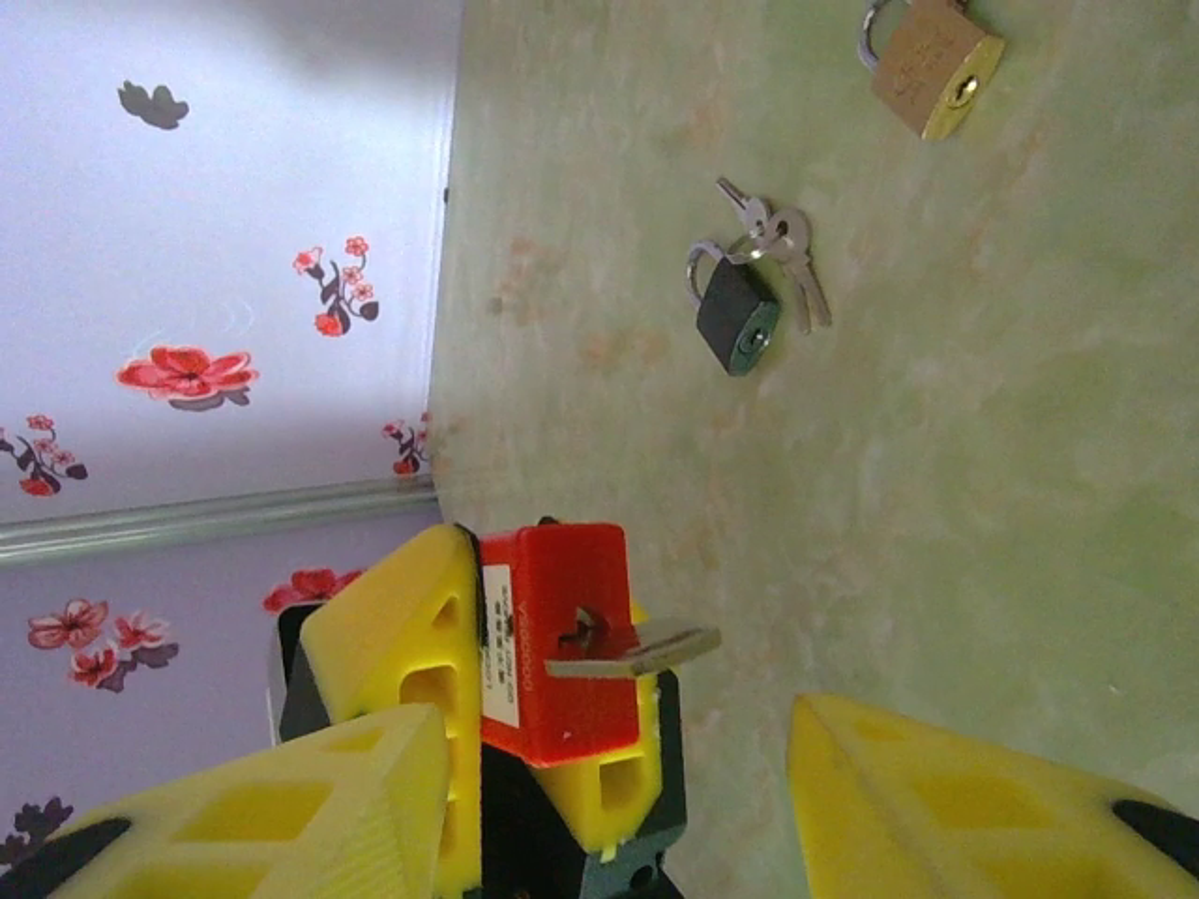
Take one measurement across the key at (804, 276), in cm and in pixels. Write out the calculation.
Real size ≈ 4.1 cm
Edges: (779, 210), (823, 326)
Size in pixels = √((823 - 779)² + (326 - 210)²) = 124 px
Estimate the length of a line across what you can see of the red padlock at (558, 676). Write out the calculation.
Real size ≈ 3.9 cm
Edges: (553, 523), (561, 762)
Size in pixels = √((561 - 553)² + (762 - 523)²) = 239 px
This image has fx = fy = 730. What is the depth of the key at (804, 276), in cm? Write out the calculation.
Depth = focal length · real size / size in pixels = 730 · 4.1 / 124 = 24.1 cm
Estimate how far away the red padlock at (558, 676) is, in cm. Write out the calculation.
Depth = focal length · real size / size in pixels = 730 · 3.9 / 239 = 11.9 cm
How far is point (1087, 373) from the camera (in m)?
0.153
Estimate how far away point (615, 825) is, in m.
0.145
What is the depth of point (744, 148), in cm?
25.1
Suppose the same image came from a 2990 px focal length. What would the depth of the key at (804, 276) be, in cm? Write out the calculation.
Depth = focal length · real size / size in pixels = 2990 · 4.1 / 124 = 98.9 cm
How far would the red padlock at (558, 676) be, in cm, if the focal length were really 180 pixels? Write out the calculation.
Depth = focal length · real size / size in pixels = 180 · 3.9 / 239 = 2.9 cm
